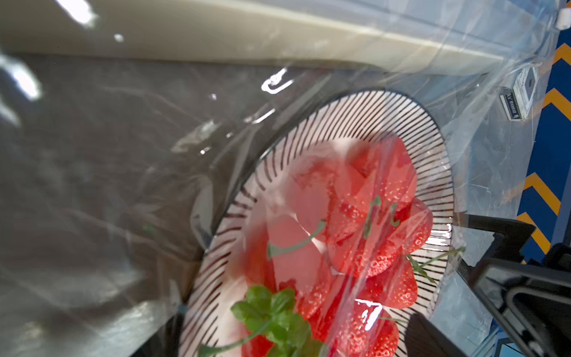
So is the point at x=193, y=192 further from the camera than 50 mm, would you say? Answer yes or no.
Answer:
yes
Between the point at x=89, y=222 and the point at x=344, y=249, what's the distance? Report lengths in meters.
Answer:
0.104 m
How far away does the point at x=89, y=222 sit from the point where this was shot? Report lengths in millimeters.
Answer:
92 mm
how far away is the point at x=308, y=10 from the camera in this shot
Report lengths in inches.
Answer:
2.5 in
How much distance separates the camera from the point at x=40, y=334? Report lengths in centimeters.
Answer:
8.9 cm
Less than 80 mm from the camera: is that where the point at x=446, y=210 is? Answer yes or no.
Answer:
no
